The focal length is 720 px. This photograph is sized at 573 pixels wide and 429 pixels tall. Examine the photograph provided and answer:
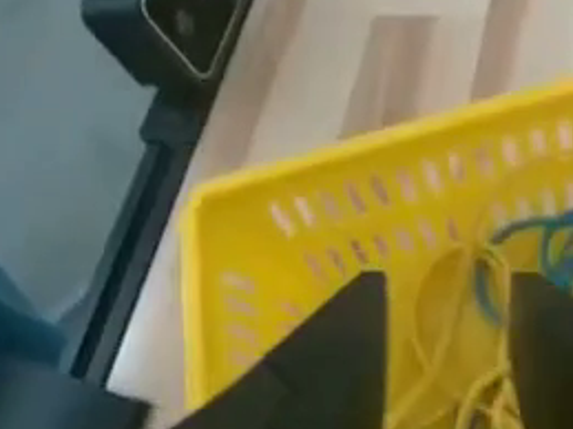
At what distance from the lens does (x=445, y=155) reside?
0.580ft

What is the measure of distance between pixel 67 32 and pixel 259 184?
1.607 meters

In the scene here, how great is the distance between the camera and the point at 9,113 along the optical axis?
5.276ft

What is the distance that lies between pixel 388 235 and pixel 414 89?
6.7 cm

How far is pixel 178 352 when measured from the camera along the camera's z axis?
9.26 inches

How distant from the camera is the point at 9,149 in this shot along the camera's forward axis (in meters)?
1.559

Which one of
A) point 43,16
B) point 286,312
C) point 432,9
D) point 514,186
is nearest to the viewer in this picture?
point 514,186

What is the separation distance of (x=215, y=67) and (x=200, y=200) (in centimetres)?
10.3

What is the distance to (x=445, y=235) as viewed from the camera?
0.204m

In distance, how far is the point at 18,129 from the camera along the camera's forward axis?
5.171 feet

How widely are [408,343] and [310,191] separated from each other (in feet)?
0.181

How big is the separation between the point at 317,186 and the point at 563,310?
10.3cm

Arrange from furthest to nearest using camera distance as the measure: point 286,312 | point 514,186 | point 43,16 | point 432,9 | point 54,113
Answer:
point 43,16
point 54,113
point 432,9
point 286,312
point 514,186

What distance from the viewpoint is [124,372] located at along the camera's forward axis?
0.240 m

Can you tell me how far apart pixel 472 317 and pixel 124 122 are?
4.420 ft

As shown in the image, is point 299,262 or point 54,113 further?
point 54,113

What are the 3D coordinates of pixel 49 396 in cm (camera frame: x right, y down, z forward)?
(-7.2, 5.6, 23.6)

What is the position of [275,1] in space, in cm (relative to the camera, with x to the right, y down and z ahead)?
(-0.4, -8.6, 28.8)

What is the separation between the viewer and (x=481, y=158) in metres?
0.178

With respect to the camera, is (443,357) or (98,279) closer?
(443,357)

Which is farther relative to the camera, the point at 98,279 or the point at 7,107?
the point at 7,107

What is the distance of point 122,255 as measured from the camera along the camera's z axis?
261 millimetres

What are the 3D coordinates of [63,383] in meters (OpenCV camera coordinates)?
(-0.068, 0.052, 0.236)
